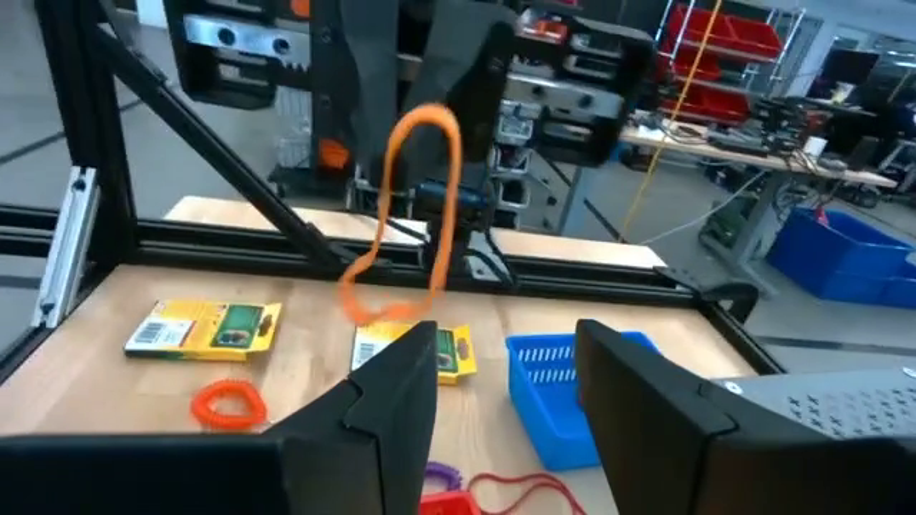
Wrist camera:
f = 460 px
Operator: Approach-axis distance from fingertips to the blue basket at column 541, row 358, please. (Unit: centimeters) Leave out the unit.
Robot: 28.5
Operator: Looking at the image, is the blue basket at column 541, row 358 situated on the gripper's left or right?
Robot: right
Operator: In the camera on the hand, the blue basket at column 541, row 358 is how much up or down from the gripper center line (centimeters)?
Robot: down by 18.8
